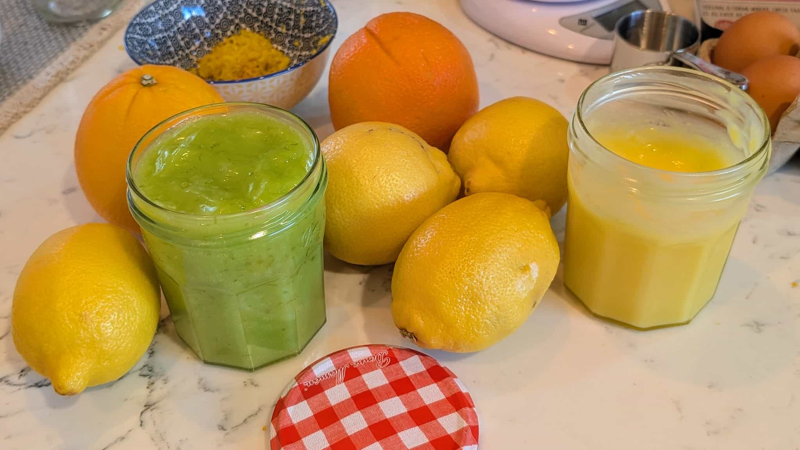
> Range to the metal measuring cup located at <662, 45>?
The camera is 59.2 cm from the metal measuring cup located at <662, 45>.
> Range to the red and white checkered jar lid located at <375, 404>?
The camera is 38.8 cm from the red and white checkered jar lid located at <375, 404>.
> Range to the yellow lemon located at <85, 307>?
The camera is 37.4 cm from the yellow lemon located at <85, 307>.
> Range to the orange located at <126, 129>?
The camera is 42.0 cm from the orange located at <126, 129>.
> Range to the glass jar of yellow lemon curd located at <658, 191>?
The camera is 37.5 cm from the glass jar of yellow lemon curd located at <658, 191>.
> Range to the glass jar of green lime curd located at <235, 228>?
The camera is 35.8 cm from the glass jar of green lime curd located at <235, 228>.
